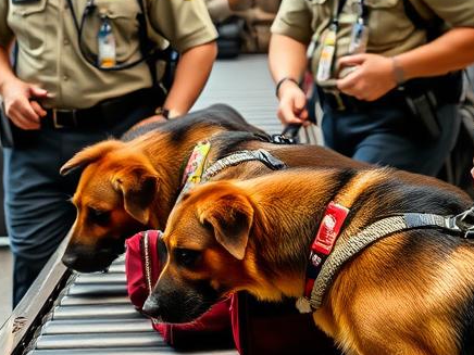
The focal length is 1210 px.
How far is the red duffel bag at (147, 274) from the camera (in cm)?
286.3
